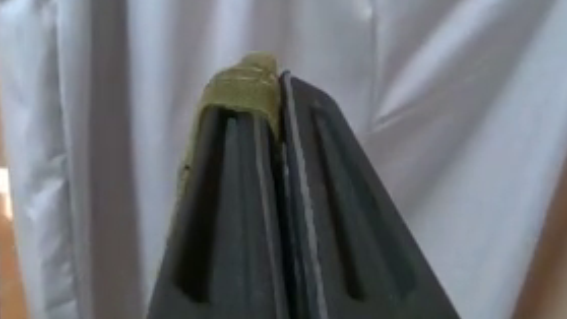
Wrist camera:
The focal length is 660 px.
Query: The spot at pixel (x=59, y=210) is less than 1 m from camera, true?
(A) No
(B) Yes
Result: B
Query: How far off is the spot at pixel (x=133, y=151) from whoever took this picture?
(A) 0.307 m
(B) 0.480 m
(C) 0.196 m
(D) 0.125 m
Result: B
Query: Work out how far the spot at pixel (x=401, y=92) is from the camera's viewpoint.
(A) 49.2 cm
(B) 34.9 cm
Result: A
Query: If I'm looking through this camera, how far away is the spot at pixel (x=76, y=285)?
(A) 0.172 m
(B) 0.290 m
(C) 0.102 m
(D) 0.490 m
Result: D
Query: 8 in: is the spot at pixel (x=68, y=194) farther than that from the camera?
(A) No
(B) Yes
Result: B
